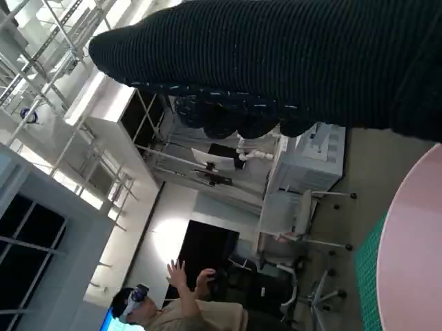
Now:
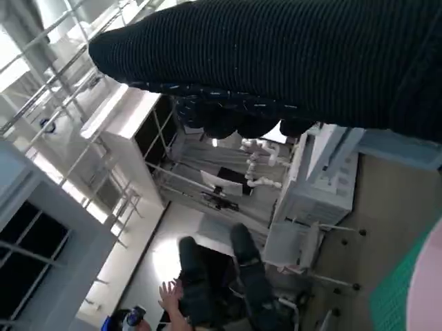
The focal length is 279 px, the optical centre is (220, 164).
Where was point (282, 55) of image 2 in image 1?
on the gripper
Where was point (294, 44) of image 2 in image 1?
on the gripper
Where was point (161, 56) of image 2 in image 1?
on the gripper
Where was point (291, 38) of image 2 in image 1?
on the gripper
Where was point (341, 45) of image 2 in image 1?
on the gripper
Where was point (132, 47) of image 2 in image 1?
on the gripper
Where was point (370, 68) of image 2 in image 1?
on the gripper
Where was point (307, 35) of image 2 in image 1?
on the gripper
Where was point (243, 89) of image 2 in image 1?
on the gripper
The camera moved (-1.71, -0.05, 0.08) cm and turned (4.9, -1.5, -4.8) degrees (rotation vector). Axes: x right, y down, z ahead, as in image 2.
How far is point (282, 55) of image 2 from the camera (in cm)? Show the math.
Match in image 1: it moves with the camera, so can't triangulate
Depth ≈ 7.0 cm
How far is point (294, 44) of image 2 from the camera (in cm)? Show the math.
Match in image 1: it moves with the camera, so can't triangulate
Depth ≈ 6.8 cm
